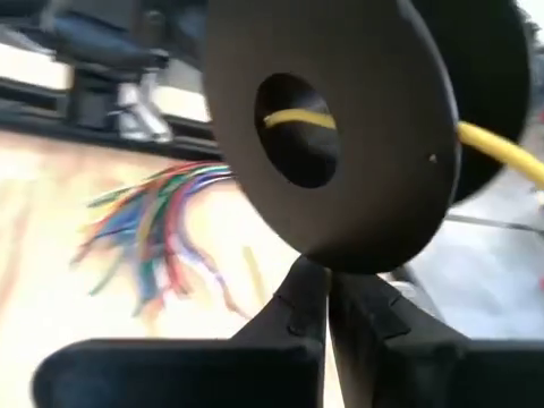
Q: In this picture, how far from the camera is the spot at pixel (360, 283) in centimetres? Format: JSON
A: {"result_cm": 7.7}
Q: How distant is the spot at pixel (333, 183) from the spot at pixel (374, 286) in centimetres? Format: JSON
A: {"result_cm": 2.3}
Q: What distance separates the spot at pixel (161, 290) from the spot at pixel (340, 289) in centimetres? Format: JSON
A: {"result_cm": 26.5}
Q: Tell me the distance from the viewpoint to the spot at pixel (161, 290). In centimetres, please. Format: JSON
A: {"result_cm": 31.5}
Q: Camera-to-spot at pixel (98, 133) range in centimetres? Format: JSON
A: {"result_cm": 40.2}
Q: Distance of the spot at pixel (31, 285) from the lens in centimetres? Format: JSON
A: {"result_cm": 27.7}
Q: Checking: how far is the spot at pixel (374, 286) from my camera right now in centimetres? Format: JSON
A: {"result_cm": 7.6}
